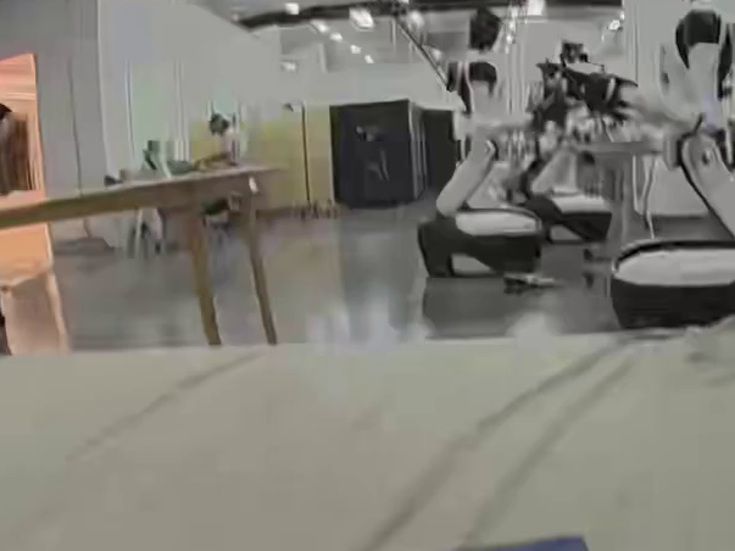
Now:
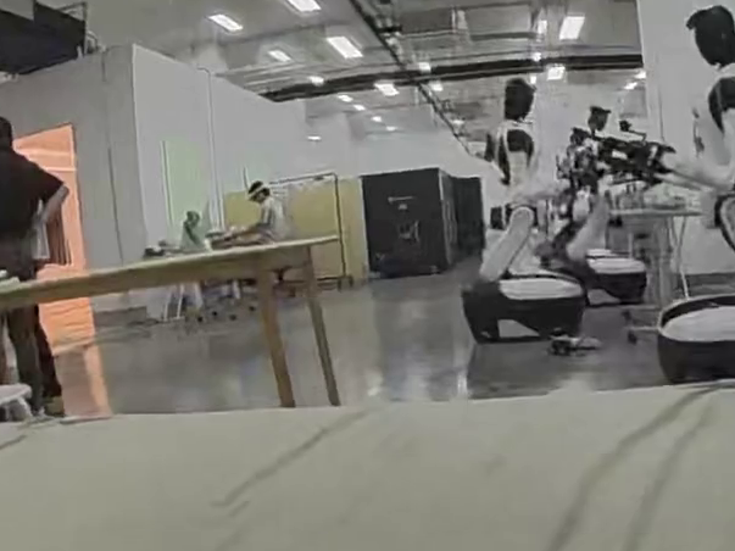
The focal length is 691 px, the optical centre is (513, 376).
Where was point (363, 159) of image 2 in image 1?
[335, 89]
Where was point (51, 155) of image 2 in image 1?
[10, 83]
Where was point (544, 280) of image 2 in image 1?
[502, 215]
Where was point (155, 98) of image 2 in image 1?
[121, 25]
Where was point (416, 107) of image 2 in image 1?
[394, 38]
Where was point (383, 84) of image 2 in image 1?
[359, 14]
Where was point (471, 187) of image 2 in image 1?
[442, 119]
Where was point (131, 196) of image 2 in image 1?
[92, 125]
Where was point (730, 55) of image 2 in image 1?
out of view
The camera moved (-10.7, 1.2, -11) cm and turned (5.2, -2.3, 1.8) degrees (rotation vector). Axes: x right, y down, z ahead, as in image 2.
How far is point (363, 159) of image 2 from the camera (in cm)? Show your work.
In image 1: (335, 89)
Lens distortion: too large to triangulate
Depth by eye ≈ 781.0 cm
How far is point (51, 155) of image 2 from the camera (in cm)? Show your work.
In image 1: (10, 83)
Lens distortion: too large to triangulate
Depth by eye ≈ 619.9 cm
